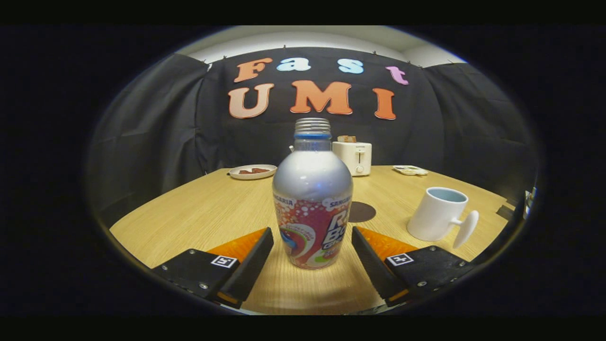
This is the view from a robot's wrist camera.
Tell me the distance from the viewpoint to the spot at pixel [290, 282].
Roughly 11.3 centimetres from the viewpoint.
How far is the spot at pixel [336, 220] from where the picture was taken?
Approximately 10.9 centimetres.
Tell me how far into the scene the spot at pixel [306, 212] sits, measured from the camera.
Close to 10.2 centimetres.
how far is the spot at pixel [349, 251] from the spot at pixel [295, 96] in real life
It comes to 74.2 centimetres.
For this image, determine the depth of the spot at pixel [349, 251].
Roughly 15.7 centimetres.
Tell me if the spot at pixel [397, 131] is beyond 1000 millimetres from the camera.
nope
